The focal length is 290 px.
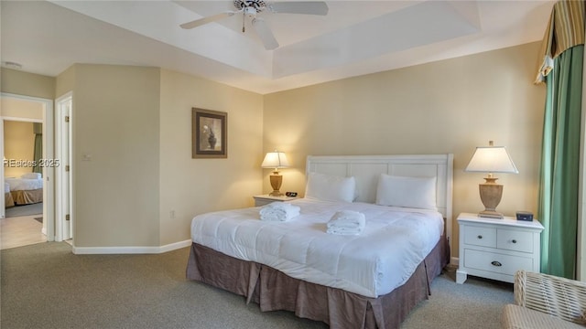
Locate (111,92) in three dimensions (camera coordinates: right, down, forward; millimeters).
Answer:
(-2492, -985, 3953)

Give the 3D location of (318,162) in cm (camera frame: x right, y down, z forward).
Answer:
(40, -4, 464)

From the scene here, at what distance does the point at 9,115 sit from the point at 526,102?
8.92 m

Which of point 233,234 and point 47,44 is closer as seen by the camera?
point 233,234

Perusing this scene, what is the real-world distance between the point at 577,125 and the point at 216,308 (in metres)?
3.32

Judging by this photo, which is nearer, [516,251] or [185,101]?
[516,251]

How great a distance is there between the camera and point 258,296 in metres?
2.47

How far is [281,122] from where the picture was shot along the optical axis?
5.27 metres

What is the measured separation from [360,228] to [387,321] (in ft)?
2.10

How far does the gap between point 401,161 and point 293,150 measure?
196 centimetres

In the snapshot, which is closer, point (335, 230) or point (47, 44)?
point (335, 230)

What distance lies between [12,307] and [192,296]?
1.49 m

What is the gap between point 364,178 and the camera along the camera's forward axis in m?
4.09

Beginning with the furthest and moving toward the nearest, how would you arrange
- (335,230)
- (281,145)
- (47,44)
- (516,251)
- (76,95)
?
(281,145) → (76,95) → (47,44) → (516,251) → (335,230)

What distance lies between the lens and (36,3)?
2424 mm

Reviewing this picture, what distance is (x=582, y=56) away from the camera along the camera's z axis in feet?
7.38

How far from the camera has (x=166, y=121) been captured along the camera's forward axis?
13.4 feet

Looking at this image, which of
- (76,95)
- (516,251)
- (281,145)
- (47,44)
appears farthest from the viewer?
(281,145)

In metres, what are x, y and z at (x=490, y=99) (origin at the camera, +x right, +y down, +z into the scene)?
(2.28, -0.76, 3.34)

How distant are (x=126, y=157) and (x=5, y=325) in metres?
2.23

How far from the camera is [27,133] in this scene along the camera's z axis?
28.0ft

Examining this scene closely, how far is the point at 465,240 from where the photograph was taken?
2.98 m

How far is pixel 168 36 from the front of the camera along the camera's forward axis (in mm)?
3170
